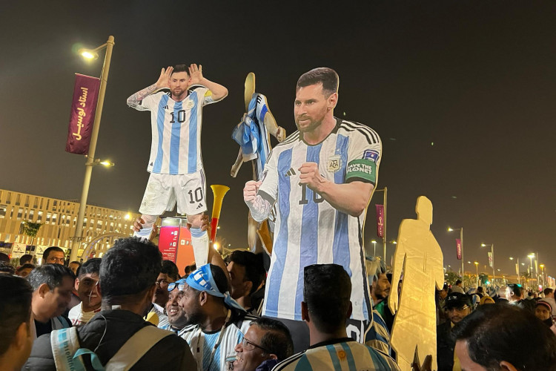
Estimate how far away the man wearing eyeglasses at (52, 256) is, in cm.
620.7
